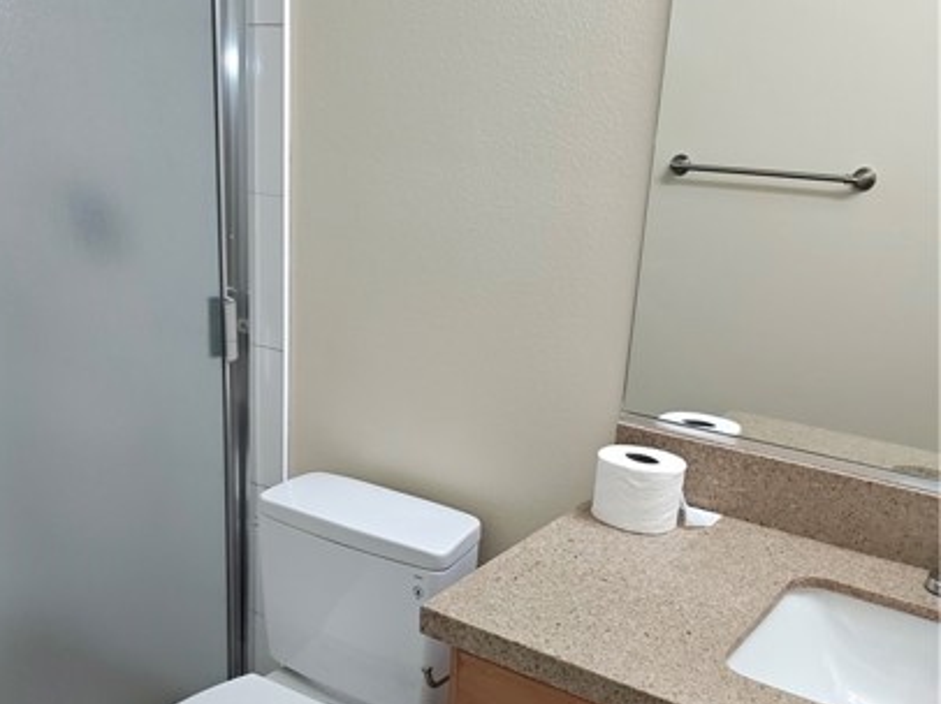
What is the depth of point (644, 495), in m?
1.548
